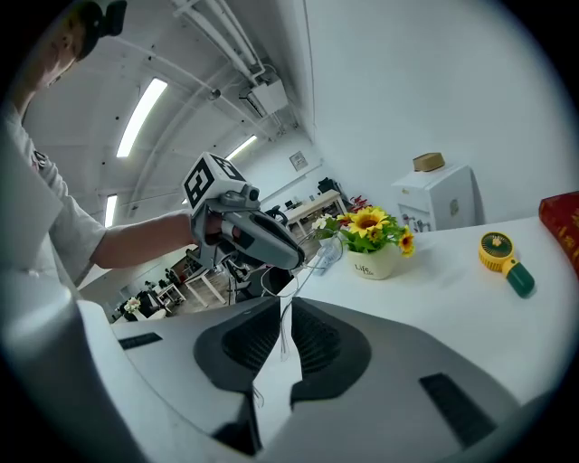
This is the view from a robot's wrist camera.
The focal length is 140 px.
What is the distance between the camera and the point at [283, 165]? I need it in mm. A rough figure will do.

4660 mm

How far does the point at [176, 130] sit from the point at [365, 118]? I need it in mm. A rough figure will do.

3442 mm

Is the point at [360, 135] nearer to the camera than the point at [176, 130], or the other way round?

the point at [360, 135]

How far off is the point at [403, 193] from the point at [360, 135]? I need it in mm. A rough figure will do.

1036 mm

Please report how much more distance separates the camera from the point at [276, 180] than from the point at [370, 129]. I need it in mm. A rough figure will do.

3961 mm

